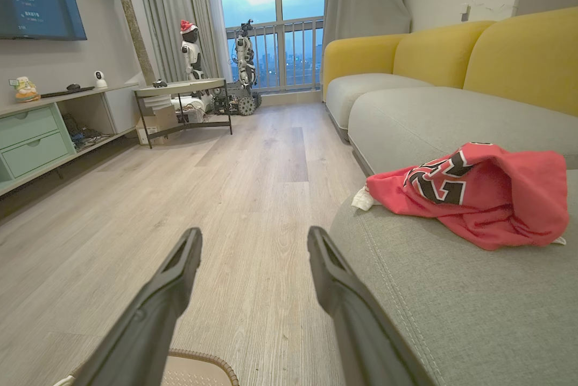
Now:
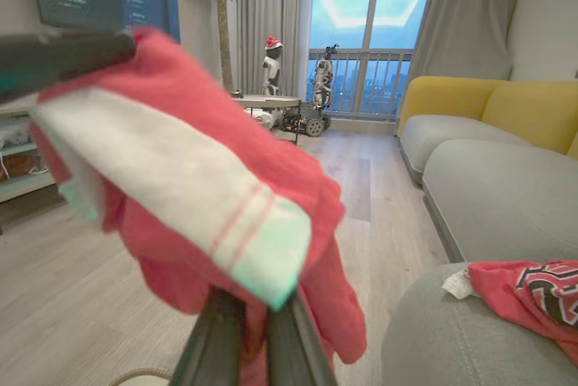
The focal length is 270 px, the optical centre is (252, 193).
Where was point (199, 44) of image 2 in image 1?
[110, 36]
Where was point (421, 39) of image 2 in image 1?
[328, 4]
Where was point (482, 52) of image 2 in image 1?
[383, 11]
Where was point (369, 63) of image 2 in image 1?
[286, 35]
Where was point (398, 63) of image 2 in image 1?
[312, 31]
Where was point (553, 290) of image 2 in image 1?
[424, 176]
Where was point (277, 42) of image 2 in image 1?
[192, 25]
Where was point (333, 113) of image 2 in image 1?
[262, 90]
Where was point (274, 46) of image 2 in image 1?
[189, 30]
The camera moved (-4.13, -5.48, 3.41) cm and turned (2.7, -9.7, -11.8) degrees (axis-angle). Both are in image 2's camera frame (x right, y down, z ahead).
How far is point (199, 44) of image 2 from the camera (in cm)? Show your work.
Match in image 1: (110, 36)
Lens distortion: small
Corrected for the turn = (110, 36) rotated by (-2.7, 9.7, 11.8) degrees = (197, 42)
Parallax in x = 197 - 199 = -2 px, too small to triangulate
Estimated depth: about 283.6 cm
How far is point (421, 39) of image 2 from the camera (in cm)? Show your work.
Match in image 1: (328, 4)
Lens distortion: small
Corrected for the turn = (328, 4) rotated by (-2.7, 9.7, 11.8) degrees = (415, 34)
Parallax in x = 415 - 421 = -6 px, too small to triangulate
Estimated depth: about 294.1 cm
